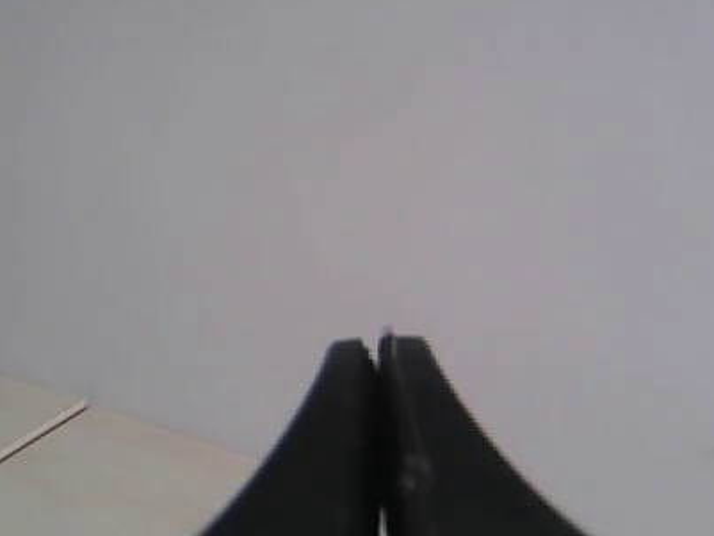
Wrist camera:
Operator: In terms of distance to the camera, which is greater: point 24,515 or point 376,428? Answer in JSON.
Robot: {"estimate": "point 24,515"}
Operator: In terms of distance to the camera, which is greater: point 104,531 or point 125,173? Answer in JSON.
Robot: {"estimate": "point 125,173"}
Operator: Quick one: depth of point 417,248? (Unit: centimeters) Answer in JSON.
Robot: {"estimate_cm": 67}
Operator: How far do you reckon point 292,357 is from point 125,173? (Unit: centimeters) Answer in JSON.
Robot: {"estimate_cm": 20}
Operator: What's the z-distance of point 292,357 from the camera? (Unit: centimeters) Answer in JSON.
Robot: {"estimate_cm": 72}
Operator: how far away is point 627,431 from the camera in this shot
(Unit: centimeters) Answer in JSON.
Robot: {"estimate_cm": 67}
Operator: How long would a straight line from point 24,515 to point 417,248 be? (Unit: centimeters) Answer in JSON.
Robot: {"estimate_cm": 32}
